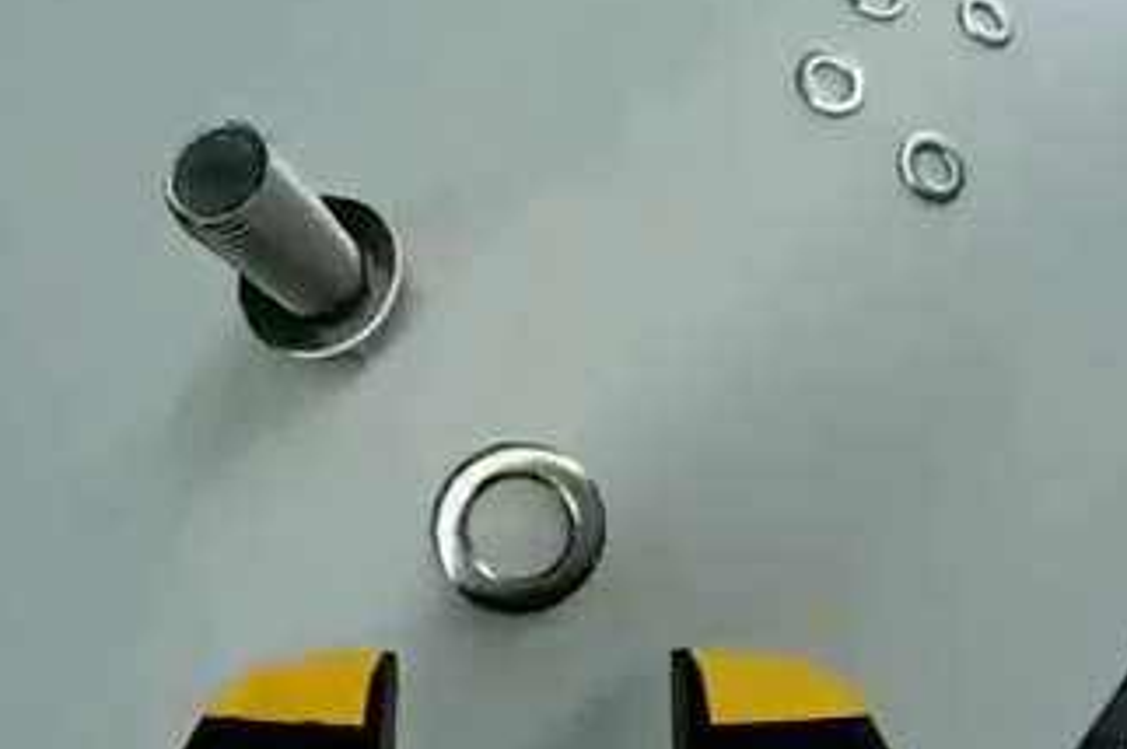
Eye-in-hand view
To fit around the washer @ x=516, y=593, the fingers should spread 37 mm.
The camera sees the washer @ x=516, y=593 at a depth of 150 mm.
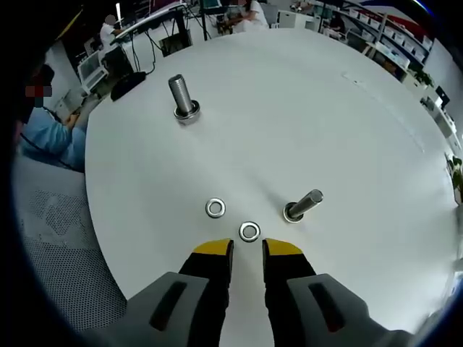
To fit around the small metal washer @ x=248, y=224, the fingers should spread 19 mm.
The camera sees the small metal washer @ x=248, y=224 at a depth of 134 mm.
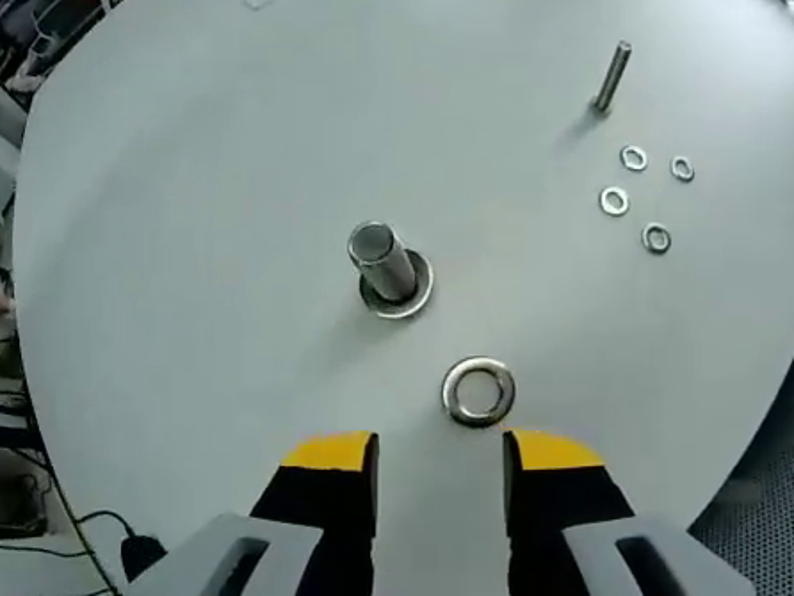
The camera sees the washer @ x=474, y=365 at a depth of 184 mm.
